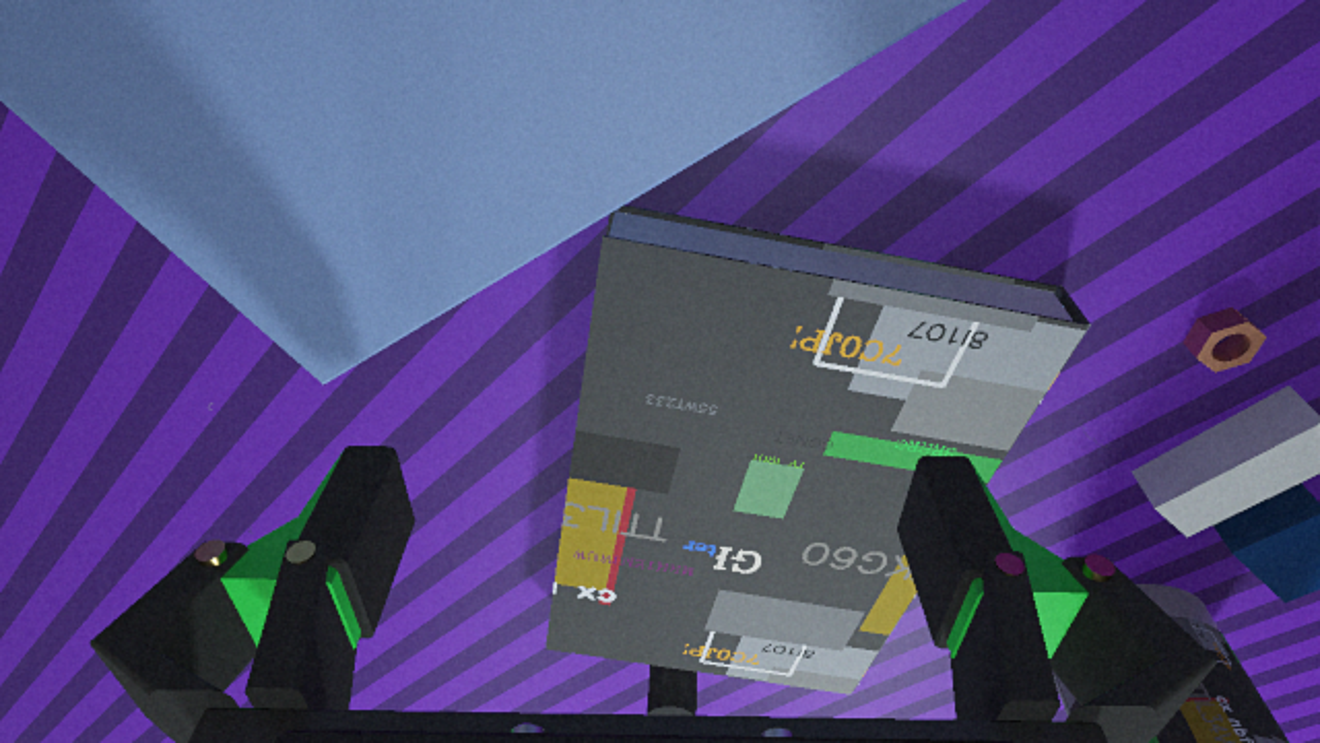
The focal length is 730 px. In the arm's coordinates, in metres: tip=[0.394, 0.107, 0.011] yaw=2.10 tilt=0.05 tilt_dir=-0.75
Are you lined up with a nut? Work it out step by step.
Nut: pixel (1230, 347)
Where the gripper would land: (671, 311)
Offset right in the picture ≈ 0.171 m
Offset up in the picture ≈ -0.017 m
Picture right, in the arm's axes = (cos(yaw), sin(yaw)) = (cos(2.10), sin(2.10)) = (-0.505, 0.863)
Picture up, in the arm's axes = (-sin(yaw), cos(yaw)) = (-0.863, -0.505)
Move = offset right * picture right + offset up * picture up = 0.171 * (-0.505, 0.863) + (-0.017) * (-0.863, -0.505) = (-0.072, 0.156) m
Target = tip + move = (0.394, 0.107) + (-0.072, 0.156) = (0.322, 0.263) m
Distance to move = sqrt((-0.072)^2 + 0.156^2) = 0.172 m
Lined up (within 0.02 m)? 0.172 >= 0.02, so no
